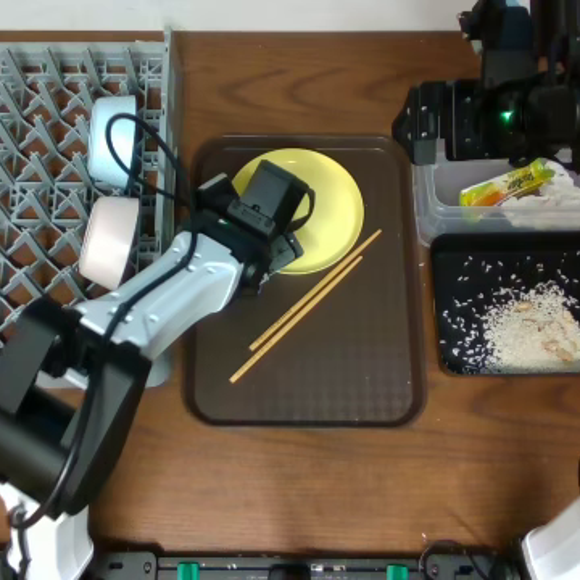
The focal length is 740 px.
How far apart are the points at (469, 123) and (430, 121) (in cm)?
3.1
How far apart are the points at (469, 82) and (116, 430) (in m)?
0.39
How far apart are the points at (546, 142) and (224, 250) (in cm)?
26.7
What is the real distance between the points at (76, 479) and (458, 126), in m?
0.40
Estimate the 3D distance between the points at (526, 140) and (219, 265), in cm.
25.9
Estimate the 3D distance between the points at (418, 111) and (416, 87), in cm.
2.0
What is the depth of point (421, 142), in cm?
62.3
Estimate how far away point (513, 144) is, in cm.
58.3
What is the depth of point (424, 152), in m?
0.63
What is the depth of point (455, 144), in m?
0.60
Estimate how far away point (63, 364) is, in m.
0.52
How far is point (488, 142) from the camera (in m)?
0.61
